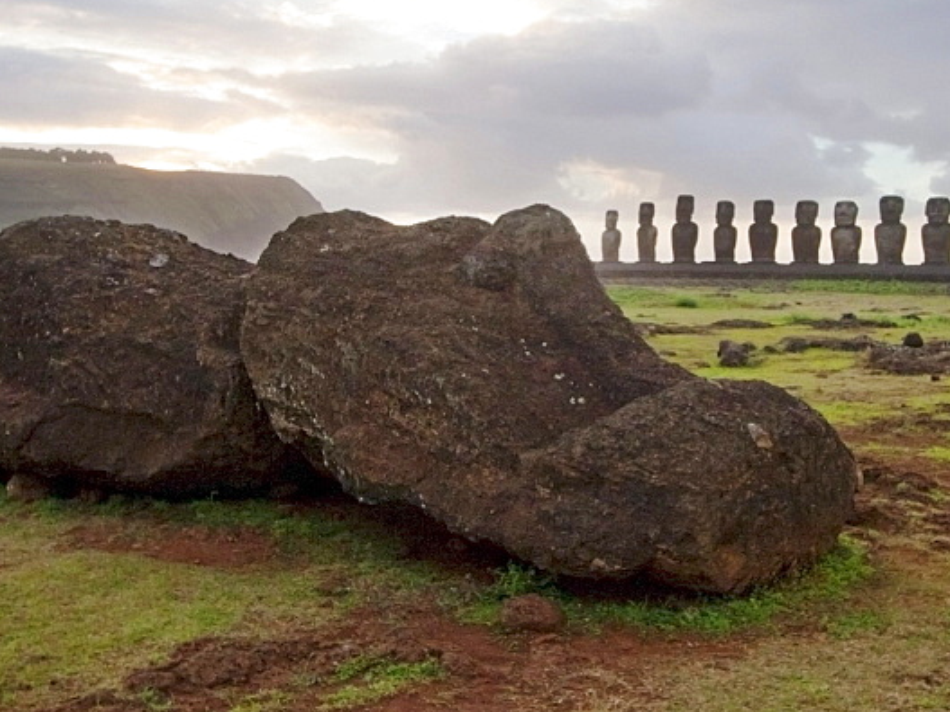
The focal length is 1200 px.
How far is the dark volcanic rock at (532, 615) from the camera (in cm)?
438.7
